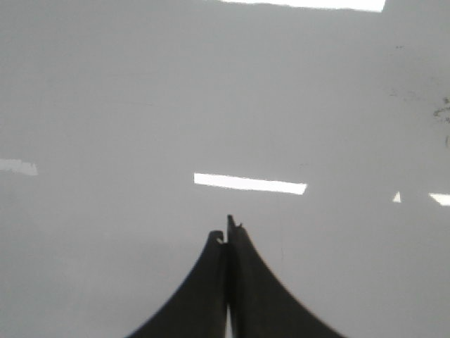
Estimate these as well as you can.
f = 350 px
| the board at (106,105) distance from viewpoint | 384 mm |
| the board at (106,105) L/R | Left |
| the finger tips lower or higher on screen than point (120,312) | Higher |
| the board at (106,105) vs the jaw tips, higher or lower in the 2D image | Higher |
